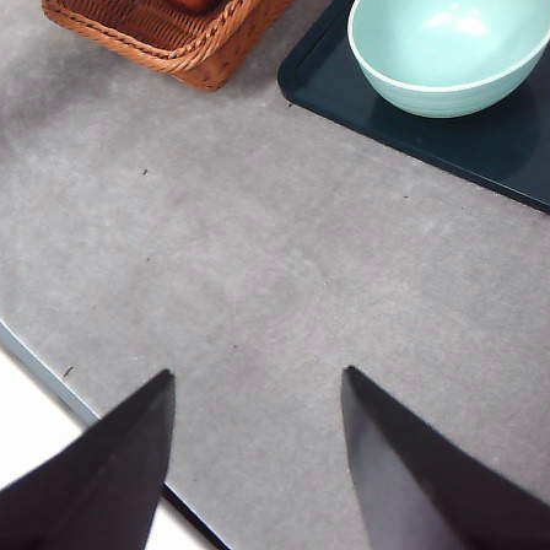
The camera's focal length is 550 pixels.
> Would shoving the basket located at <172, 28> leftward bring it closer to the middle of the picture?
no
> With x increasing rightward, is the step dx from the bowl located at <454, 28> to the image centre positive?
no
